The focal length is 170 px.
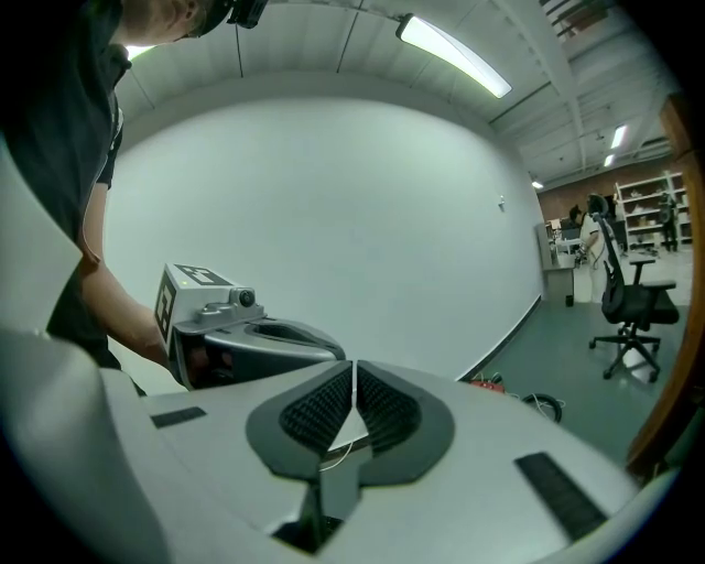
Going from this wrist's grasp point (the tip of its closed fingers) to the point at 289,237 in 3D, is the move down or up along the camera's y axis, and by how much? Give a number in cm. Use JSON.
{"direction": "up", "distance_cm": 23.8}

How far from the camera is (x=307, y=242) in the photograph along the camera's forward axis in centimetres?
70.5

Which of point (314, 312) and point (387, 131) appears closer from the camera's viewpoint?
point (314, 312)

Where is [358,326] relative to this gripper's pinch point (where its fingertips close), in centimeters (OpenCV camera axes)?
(3.9, 16.7, 65.2)

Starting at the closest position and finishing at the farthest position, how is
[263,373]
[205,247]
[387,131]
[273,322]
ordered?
[263,373], [273,322], [205,247], [387,131]

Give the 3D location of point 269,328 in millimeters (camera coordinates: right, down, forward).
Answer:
(-82, 49, 151)

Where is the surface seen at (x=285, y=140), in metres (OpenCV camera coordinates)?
(-0.343, -0.726, 0.678)

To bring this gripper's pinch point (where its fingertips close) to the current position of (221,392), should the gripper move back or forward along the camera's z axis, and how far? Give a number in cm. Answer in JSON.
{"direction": "back", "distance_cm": 5.9}

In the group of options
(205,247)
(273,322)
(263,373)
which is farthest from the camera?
(205,247)

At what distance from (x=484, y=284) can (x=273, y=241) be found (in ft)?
4.547

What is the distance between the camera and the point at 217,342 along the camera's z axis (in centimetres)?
9.3

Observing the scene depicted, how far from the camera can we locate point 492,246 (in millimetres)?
1098

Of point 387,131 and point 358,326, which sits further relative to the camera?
point 387,131

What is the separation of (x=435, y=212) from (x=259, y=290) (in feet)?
3.459

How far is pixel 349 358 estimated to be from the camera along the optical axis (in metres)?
0.743

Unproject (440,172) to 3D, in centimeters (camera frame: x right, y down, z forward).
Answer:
(61.6, -75.1, 95.8)

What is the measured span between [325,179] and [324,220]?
0.224 m

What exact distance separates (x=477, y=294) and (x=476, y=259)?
0.827ft

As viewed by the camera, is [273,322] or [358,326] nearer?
[273,322]

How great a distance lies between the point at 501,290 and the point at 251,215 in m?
1.820

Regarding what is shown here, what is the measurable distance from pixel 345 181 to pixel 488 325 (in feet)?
4.672

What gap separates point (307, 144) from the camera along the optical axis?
2.332ft

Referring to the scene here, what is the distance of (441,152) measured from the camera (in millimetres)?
981

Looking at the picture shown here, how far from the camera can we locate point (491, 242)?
3.595ft

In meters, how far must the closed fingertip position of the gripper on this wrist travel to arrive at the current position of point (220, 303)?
0.128

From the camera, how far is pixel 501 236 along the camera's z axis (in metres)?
1.157

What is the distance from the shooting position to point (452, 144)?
1035 millimetres
